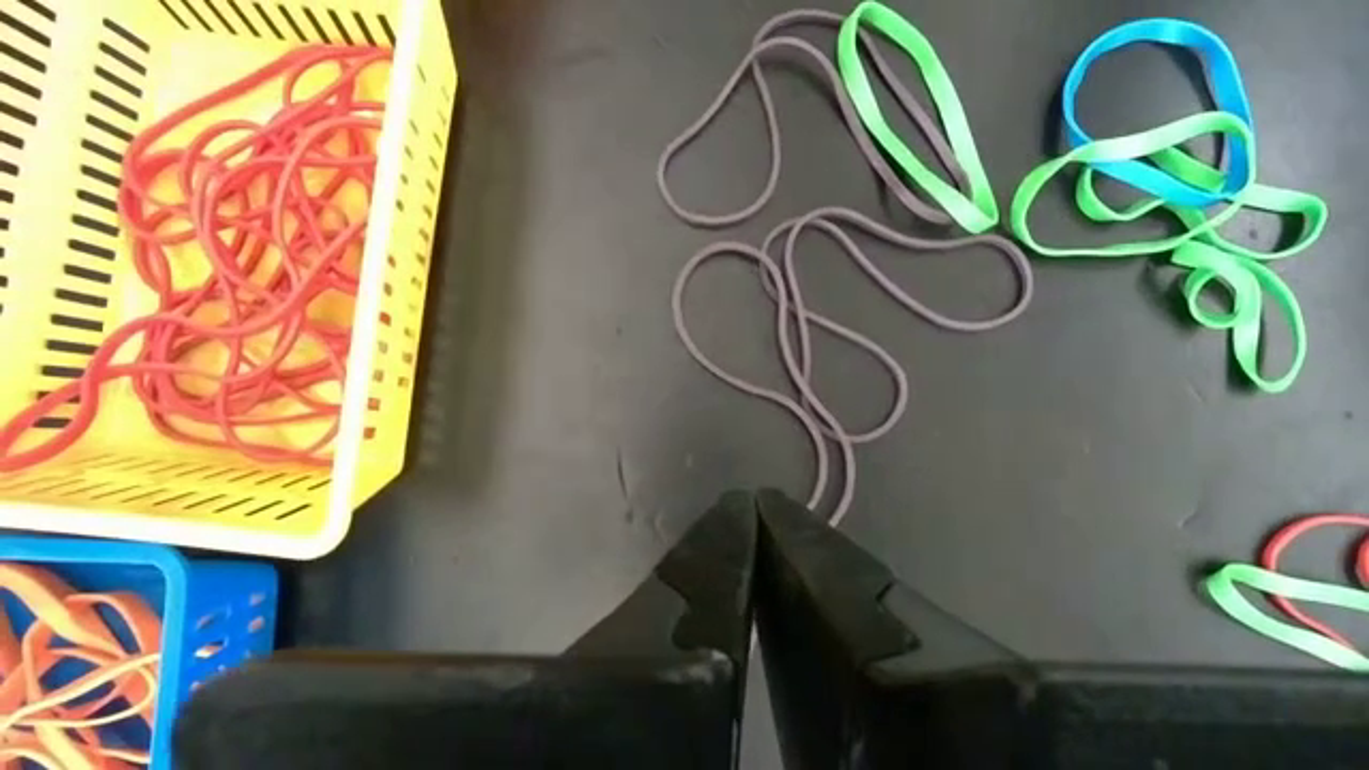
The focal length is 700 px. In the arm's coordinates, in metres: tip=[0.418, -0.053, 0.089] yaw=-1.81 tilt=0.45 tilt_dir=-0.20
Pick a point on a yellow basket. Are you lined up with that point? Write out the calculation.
Yellow basket: pixel (108, 60)
Where the gripper would land: (732, 489)
Error right in the image ≈ -0.175 m
Error up in the image ≈ 0.120 m
Image right, in the arm's axes = (cos(yaw), sin(yaw)) = (cos(-1.81), sin(-1.81)) = (-0.237, -0.972)
Image up, in the arm's axes = (-sin(yaw), cos(yaw)) = (0.972, -0.237)
Move = error right · image right + error up · image up = -0.175 · (-0.237, -0.972) + 0.120 · (0.972, -0.237) = (0.158, 0.142) m
Target = tip + move = (0.418, -0.053) + (0.158, 0.142) = (0.576, 0.089) m
Distance to move = √(0.158² + 0.142²) = 0.212 m
Lined up (within 0.02 m)? 0.212 ≥ 0.02, so no
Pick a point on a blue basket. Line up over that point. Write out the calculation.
Blue basket: pixel (210, 597)
Where the gripper would land: (732, 489)
Error right in the image ≈ -0.120 m
Error up in the image ≈ -0.023 m
Image right, in the arm's axes = (cos(yaw), sin(yaw)) = (cos(-1.81), sin(-1.81)) = (-0.237, -0.972)
Image up, in the arm's axes = (-sin(yaw), cos(yaw)) = (0.972, -0.237)
Move = error right · image right + error up · image up = -0.120 · (-0.237, -0.972) + (-0.023) · (0.972, -0.237) = (0.006, 0.122) m
Target = tip + move = (0.418, -0.053) + (0.006, 0.122) = (0.424, 0.069) m
Distance to move = √(0.006² + 0.122²) = 0.122 m
Lined up before moving (within 0.02 m)? 0.122 ≥ 0.02, so no
